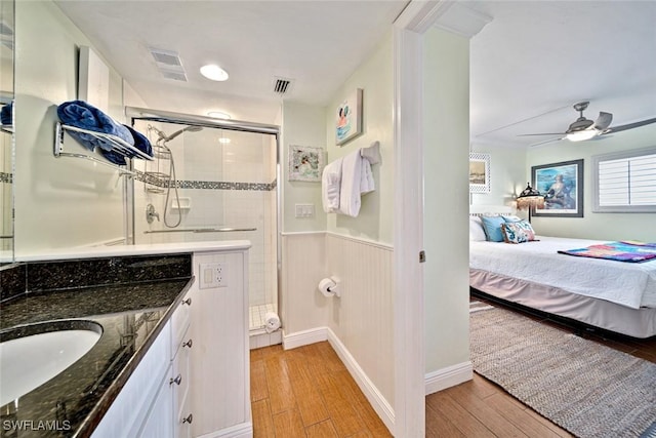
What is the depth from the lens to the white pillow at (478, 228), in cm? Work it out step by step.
Edge pixels: (477, 216), (477, 241)
Real size across the line of sight ≈ 35.1 cm
Apparent size = 241 − 216 = 25 px
Focal length ≈ 240 px
Distance = focal length × real size ÷ apparent size = 240 × 35.1 ÷ 25 = 337.0 cm
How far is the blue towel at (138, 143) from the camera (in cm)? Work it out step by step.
Edge pixels: (141, 133), (114, 163)
Real size across the line of sight ≈ 24.8 cm
Apparent size = √((141 − 114)² + (163 − 133)²) = 40 px
Distance = focal length × real size ÷ apparent size = 240 × 24.8 ÷ 40 = 148.8 cm
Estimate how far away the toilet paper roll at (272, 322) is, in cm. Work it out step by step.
Edge pixels: (270, 311), (270, 333)
Real size across the line of sight ≈ 18.7 cm
Apparent size = 333 − 311 = 22 px
Distance = focal length × real size ÷ apparent size = 240 × 18.7 ÷ 22 = 204.0 cm
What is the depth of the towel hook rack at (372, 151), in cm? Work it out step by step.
Edge pixels: (375, 141), (375, 164)
Real size across the line of sight ≈ 13.7 cm
Apparent size = 164 − 141 = 23 px
Distance = focal length × real size ÷ apparent size = 240 × 13.7 ÷ 23 = 143.0 cm
